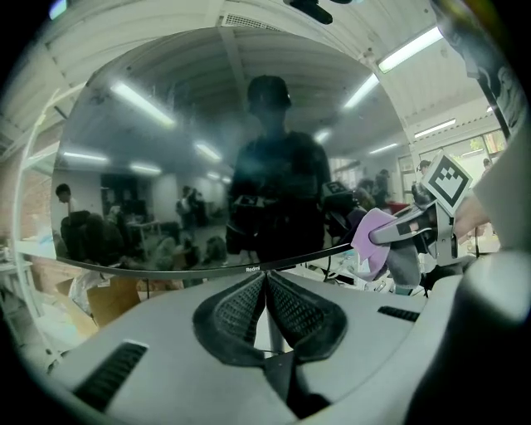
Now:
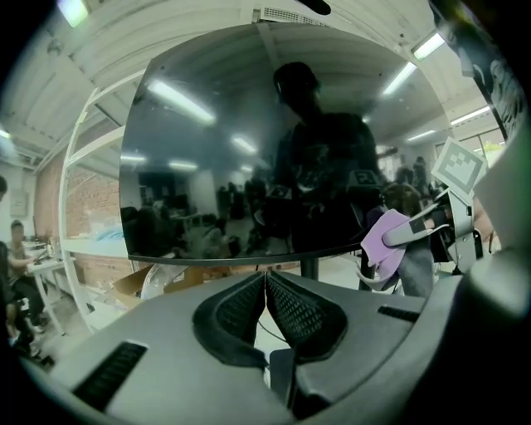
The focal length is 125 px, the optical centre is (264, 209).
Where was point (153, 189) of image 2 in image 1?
moved
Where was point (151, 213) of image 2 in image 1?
moved
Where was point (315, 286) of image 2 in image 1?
on the gripper
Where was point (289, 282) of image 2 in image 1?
on the gripper
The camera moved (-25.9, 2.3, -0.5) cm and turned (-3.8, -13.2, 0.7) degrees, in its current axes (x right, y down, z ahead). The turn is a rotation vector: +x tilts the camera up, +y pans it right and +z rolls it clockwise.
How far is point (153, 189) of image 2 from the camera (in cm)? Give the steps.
Match in image 1: it moved, so can't triangulate
Estimated depth ≈ 21.2 cm
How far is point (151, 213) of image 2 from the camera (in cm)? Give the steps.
Match in image 1: it moved, so can't triangulate
Estimated depth ≈ 21.6 cm
